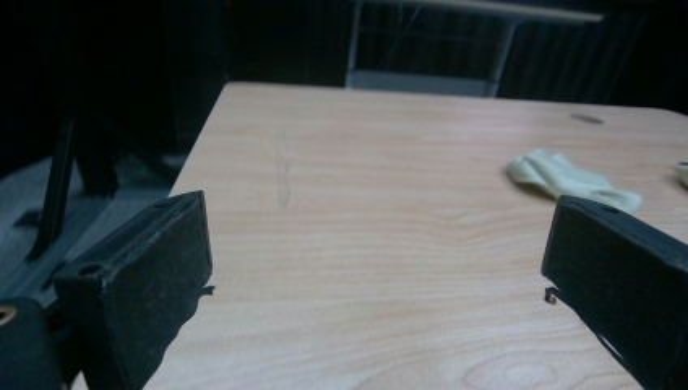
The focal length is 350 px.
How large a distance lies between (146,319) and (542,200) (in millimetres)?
313

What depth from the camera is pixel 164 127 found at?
124.6 centimetres

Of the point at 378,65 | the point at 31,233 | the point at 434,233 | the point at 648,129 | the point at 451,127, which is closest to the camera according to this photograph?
the point at 434,233

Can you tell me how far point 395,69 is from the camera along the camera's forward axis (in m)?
1.541

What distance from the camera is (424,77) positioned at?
1.575 meters

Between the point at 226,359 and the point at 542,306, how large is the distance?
0.542ft

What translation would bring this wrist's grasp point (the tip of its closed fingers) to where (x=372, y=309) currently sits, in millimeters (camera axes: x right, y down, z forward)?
(5, 51, 66)

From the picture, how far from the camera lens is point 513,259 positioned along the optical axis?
0.226 meters

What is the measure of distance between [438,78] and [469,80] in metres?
0.147

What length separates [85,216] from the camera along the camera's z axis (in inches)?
44.36

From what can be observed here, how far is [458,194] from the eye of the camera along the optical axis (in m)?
0.296

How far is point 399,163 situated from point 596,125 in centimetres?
38.0

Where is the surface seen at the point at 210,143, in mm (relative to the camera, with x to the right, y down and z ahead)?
(-128, -49, 335)

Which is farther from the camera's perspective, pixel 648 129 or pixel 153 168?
pixel 153 168

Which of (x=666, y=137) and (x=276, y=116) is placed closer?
(x=276, y=116)

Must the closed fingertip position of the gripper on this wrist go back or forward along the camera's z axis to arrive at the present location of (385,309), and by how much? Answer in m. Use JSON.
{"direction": "forward", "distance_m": 0.067}

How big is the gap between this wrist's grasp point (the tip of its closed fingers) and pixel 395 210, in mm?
152

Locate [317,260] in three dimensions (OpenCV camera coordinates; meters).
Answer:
(-0.016, 0.038, 0.208)

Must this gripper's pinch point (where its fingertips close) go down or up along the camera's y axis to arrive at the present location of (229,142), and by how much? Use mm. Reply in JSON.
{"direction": "up", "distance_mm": 59}

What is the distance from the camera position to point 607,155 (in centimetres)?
41.4

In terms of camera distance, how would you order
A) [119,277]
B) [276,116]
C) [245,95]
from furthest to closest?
1. [245,95]
2. [276,116]
3. [119,277]

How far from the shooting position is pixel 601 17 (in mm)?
1415

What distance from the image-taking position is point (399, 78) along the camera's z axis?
1567 millimetres

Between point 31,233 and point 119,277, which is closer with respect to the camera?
point 119,277

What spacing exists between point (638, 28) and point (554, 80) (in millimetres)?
325

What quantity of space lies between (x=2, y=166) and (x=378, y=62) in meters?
1.434

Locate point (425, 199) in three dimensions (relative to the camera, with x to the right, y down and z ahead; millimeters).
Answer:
(66, 3, 283)
